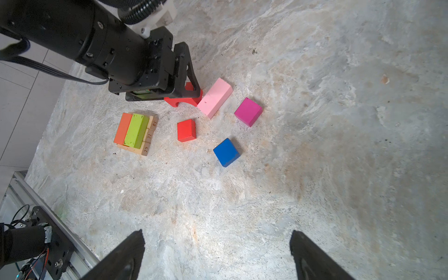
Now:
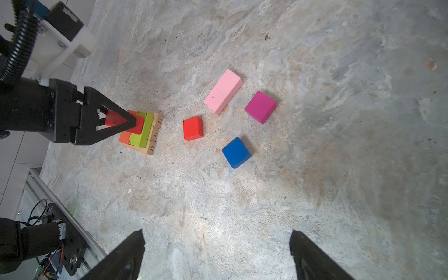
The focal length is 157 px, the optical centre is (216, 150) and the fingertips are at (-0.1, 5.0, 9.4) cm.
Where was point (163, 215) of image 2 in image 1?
[155, 213]
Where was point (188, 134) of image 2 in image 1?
[181, 136]
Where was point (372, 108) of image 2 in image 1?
[341, 113]
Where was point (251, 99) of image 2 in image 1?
[240, 104]
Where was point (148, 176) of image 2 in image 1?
[141, 176]
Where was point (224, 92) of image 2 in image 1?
[215, 98]
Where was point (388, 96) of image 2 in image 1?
[353, 104]
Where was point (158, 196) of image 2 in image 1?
[151, 196]
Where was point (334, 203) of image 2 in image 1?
[312, 196]
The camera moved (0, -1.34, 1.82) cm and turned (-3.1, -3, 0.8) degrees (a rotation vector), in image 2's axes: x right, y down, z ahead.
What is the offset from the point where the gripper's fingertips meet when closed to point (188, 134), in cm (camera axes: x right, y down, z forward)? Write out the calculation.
Same point in image 1: (181, 136)
Lens distortion: small
Without the rotation = (181, 136) rotated by (3.1, 3, -0.8) degrees = (189, 128)
Parallax in y = 128 - 134 = -6 px, too small to triangulate
Depth by eye ~ 25.2 cm
Right of the camera ~ -4.5 cm
Down from the camera ~ -2.4 cm
From the fingertips = (right, down, depth) - fingertips = (-4.5, -2.4, 25.2) - (-0.1, 5.0, 9.4) = (-4.4, -7.4, 15.8) cm
Between the fingers? no
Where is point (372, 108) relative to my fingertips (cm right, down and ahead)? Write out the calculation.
Same point in image 1: (341, 113)
Lens distortion: small
Without the rotation = (341, 113) rotated by (3.1, 3, -0.8) degrees = (356, 100)
Parallax in x = 356 - 372 = -16 px
Pixels from centre = 356 - 216 = 140 px
Depth = (focal length * move right - pixels from centre * move ahead) / parallax = (157 * 0 - 140 * 1.82) / (-16) = (0 - 254.8) / (-16) = -254.8 / (-16) = 15.9 cm
Right of the camera ~ 15.8 cm
Down from the camera ~ -4.1 cm
From the fingertips = (right, down, depth) - fingertips = (15.8, -4.1, 15.9) - (-0.1, 5.0, 9.4) = (15.9, -9.1, 6.5) cm
Between the fingers? no
